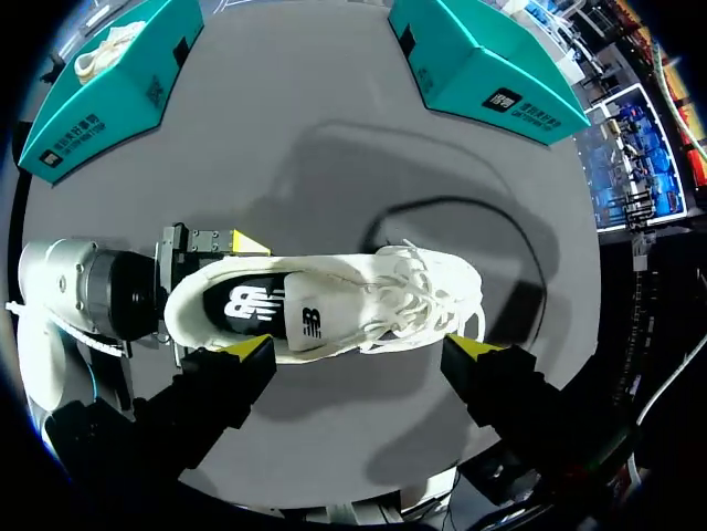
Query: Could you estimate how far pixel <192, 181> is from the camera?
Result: 8.5 in
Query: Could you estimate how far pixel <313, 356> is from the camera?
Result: 5.8 in
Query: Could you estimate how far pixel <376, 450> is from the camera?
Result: 9.4 in
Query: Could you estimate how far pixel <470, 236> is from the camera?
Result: 11.5 in
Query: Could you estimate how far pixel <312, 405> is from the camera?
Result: 9.0 in
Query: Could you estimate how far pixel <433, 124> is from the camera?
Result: 11.6 in
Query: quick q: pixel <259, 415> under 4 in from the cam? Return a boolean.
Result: False
